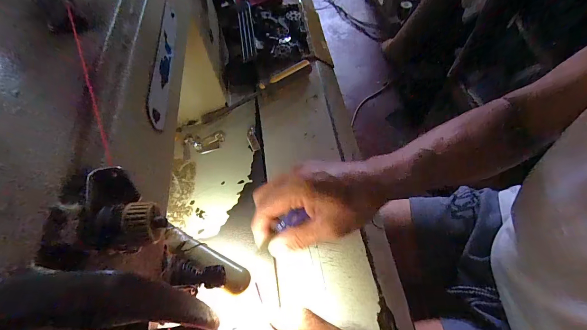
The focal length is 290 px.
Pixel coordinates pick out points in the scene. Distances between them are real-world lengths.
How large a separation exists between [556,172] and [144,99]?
0.357 m

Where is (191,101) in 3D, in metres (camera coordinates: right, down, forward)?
(-0.127, -0.080, 0.367)

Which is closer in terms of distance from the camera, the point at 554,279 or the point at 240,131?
the point at 554,279

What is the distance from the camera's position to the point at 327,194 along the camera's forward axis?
0.808 feet

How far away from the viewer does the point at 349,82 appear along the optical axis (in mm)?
1508

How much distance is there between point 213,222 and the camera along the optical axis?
31.7cm

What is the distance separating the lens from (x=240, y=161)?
35.9cm

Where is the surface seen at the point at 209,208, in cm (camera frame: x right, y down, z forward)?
(-9.3, 4.8, 32.5)

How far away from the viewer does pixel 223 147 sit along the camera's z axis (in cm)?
37.0

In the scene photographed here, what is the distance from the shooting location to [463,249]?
0.444m

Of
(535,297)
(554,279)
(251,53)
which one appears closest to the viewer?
(554,279)

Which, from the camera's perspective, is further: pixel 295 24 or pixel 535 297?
pixel 295 24

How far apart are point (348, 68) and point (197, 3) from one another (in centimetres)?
133.3

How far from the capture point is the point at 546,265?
0.284 meters

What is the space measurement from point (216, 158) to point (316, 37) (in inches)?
10.67

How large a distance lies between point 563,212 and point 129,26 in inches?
14.73

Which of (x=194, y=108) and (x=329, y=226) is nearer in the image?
(x=329, y=226)

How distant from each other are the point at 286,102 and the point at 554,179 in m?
0.303

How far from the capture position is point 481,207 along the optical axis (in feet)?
1.509

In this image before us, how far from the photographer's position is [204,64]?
13.14 inches

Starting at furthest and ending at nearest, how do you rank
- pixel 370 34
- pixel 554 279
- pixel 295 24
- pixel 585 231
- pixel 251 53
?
1. pixel 370 34
2. pixel 295 24
3. pixel 251 53
4. pixel 554 279
5. pixel 585 231

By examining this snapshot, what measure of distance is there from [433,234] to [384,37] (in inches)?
60.45

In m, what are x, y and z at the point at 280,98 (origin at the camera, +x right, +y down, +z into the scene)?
(-0.018, -0.090, 0.399)
